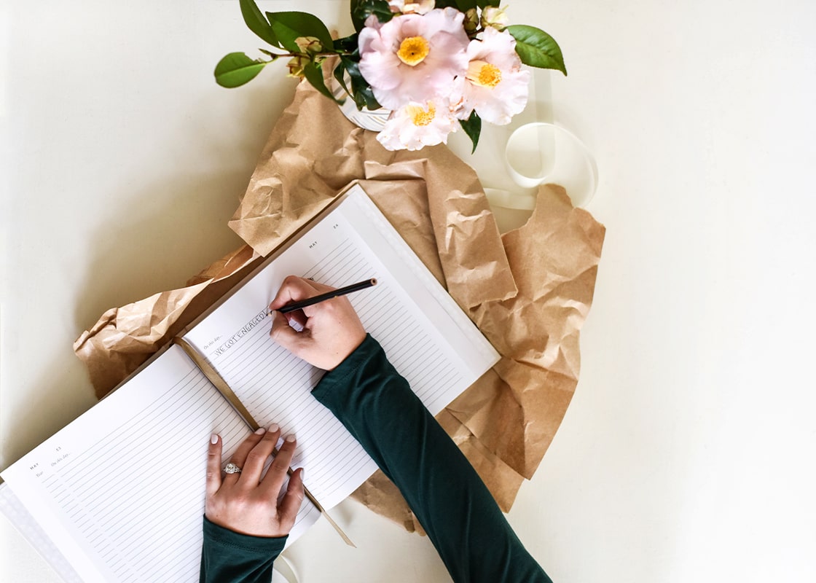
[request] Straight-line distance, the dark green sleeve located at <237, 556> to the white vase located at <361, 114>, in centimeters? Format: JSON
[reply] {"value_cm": 44.9}
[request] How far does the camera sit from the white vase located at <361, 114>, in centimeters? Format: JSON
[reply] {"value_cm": 77.6}
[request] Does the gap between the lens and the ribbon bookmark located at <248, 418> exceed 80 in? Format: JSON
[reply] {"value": false}
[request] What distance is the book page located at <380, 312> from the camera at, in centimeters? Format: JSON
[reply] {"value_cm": 82.4}
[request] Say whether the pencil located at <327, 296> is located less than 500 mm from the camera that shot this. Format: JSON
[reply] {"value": false}
